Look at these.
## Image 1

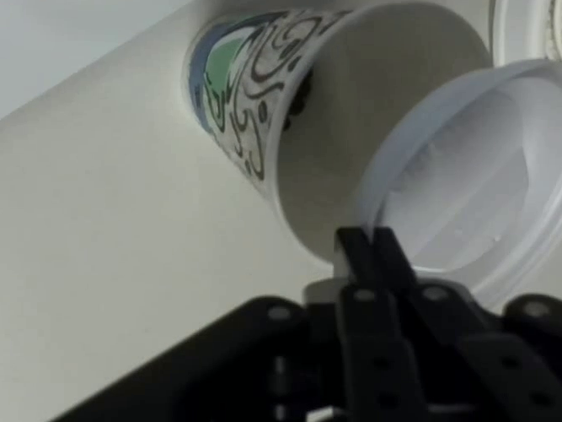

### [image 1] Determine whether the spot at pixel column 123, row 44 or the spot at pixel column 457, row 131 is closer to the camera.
The spot at pixel column 457, row 131.

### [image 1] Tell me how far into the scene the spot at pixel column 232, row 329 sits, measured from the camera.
11.5 cm.

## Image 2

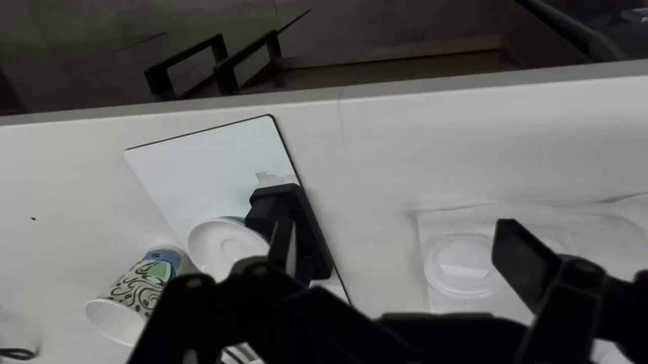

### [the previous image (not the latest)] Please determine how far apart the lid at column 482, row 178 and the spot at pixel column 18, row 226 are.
18.6 cm.

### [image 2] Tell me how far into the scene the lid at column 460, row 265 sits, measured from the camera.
42.4 cm.

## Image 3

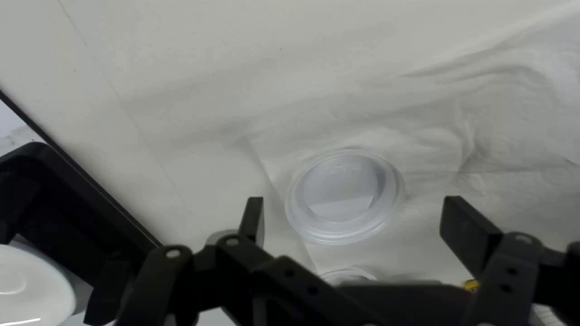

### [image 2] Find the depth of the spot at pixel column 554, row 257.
12.7 cm.

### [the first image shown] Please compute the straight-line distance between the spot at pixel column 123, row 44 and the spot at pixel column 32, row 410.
18.0 cm.

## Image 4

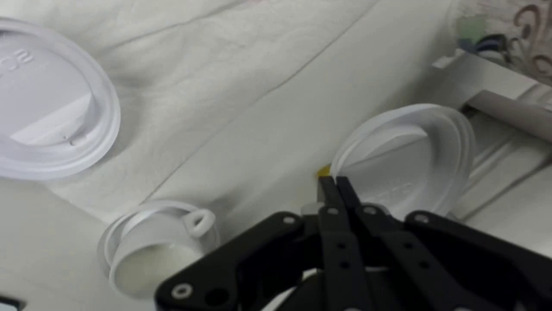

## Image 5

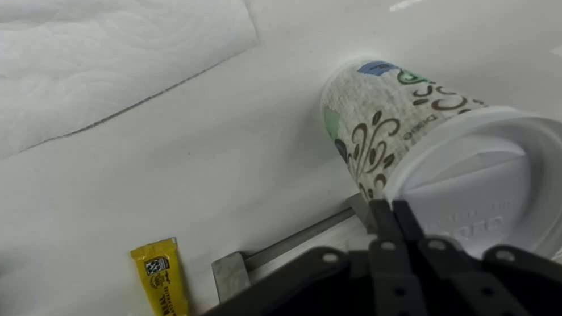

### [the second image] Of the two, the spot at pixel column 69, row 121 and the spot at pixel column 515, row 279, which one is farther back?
The spot at pixel column 69, row 121.

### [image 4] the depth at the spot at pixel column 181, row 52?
20.1 cm.

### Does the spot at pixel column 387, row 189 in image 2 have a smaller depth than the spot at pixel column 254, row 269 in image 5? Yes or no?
No.

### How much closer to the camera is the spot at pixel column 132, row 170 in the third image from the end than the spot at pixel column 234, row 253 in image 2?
24.4 cm.

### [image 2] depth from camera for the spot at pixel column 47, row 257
60.4 cm.

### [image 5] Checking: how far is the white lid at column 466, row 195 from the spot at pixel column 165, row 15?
17.0 cm.

